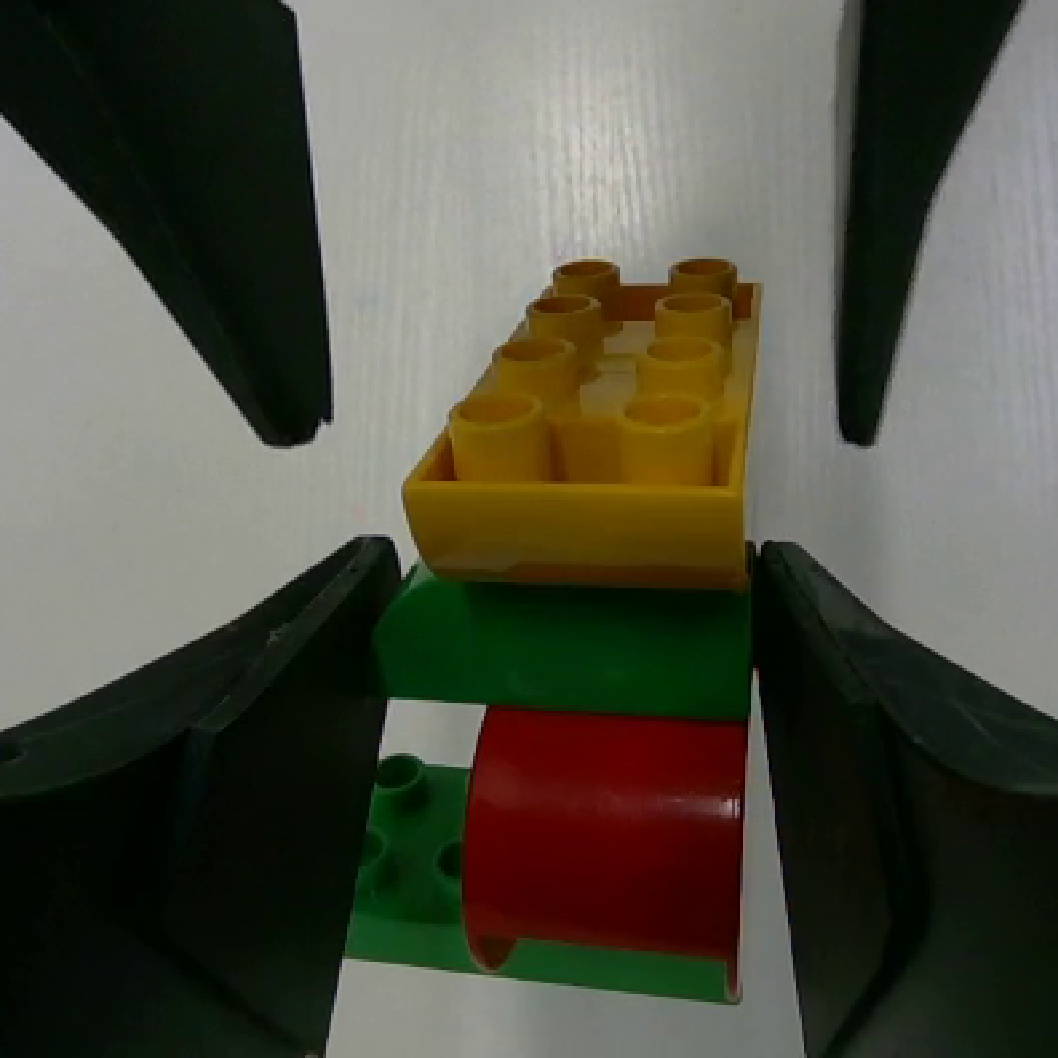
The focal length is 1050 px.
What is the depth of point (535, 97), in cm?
36.1
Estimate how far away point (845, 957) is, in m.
0.092
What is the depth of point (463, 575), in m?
0.109
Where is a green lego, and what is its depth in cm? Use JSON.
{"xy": [666, 653], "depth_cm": 11.9}
